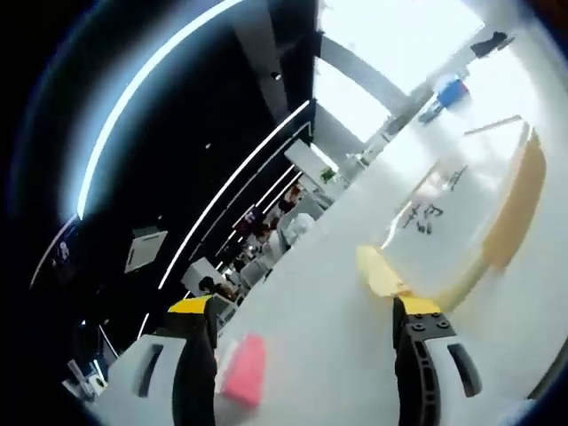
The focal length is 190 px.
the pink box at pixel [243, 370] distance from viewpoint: 7 inches
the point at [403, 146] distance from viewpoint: 25 inches
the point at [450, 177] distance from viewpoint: 8 inches
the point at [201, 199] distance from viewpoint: 147 inches
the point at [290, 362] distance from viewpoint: 7 inches
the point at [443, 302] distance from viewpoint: 4 inches
